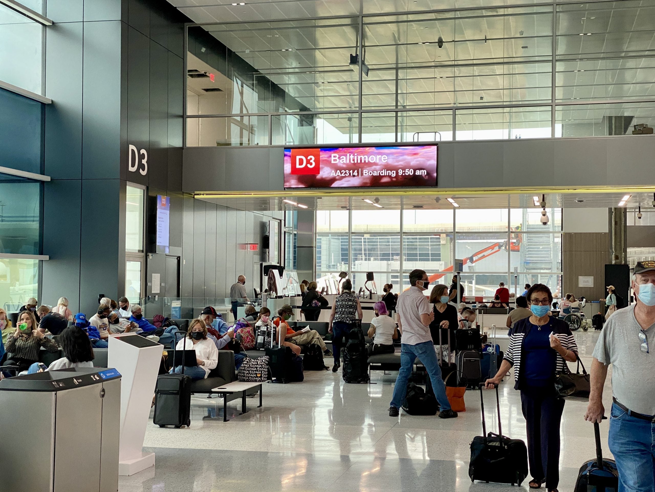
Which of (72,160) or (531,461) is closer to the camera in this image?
(531,461)

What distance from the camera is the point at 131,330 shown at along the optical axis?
1138 centimetres

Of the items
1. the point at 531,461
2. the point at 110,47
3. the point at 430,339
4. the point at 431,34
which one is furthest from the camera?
the point at 431,34

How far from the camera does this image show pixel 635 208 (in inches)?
1161

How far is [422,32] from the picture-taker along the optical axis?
16906mm

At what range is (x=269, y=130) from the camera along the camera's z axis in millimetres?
16875

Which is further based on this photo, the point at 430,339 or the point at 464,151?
the point at 464,151

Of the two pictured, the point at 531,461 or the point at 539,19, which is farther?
the point at 539,19

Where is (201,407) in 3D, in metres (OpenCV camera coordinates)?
(-1.61, 2.07, 8.85)

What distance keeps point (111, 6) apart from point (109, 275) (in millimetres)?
5548

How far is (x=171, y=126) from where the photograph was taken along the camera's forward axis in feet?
54.3

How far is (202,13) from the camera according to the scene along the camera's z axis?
665 inches

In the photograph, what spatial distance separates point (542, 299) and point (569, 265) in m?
25.6

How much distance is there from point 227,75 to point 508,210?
597 inches

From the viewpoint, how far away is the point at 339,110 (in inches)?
661

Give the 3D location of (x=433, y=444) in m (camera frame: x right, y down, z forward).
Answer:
(1.03, 1.93, 6.70)

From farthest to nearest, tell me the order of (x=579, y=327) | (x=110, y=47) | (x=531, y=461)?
(x=579, y=327), (x=110, y=47), (x=531, y=461)

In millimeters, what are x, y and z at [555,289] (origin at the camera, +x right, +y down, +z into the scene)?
(9631, 1840, 29094)

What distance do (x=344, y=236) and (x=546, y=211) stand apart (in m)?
8.63

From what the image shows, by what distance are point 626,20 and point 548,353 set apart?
45.1ft

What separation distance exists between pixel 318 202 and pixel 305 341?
6.45 metres

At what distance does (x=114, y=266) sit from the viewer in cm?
1398

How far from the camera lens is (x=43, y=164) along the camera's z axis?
1433 cm
